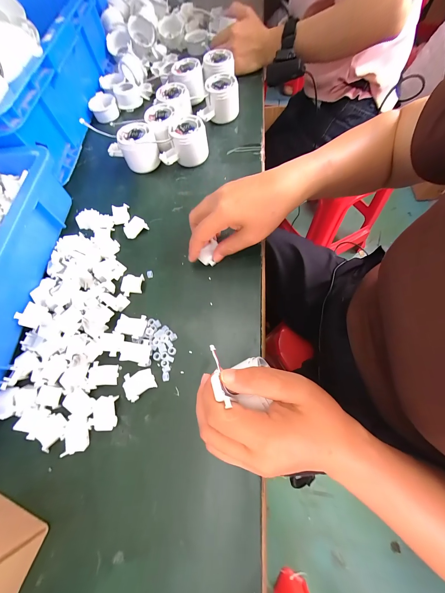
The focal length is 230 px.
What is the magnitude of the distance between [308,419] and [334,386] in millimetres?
218

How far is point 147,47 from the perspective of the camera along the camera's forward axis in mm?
493

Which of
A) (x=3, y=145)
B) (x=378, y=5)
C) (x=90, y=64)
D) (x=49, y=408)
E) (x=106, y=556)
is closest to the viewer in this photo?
(x=106, y=556)

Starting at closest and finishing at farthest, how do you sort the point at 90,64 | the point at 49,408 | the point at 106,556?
1. the point at 106,556
2. the point at 49,408
3. the point at 90,64

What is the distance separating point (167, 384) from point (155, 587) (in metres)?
0.165

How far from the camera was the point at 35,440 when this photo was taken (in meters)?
0.245

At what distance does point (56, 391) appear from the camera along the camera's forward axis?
0.261 m

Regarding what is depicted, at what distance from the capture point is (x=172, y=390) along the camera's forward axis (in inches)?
10.10

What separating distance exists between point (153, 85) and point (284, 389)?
0.615 metres

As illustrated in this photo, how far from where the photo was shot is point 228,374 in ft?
0.600

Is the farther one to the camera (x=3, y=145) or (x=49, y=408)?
(x=3, y=145)

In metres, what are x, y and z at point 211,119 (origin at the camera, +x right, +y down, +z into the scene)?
(-0.019, -0.323, 0.415)

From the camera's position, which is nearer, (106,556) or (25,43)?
(106,556)

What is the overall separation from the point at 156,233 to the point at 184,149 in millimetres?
144

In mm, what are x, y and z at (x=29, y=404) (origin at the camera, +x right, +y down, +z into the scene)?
(-218, 122, 257)

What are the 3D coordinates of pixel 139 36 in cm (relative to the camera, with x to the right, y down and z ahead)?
(-18.3, -57.4, 50.1)

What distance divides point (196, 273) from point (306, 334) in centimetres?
30.4

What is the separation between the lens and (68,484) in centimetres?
23.4

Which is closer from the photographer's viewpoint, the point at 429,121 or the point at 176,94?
the point at 429,121

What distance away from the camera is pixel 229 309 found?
0.951 feet

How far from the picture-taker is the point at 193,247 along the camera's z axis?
283 mm

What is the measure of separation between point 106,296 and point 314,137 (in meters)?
0.687

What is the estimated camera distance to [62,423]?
249 mm
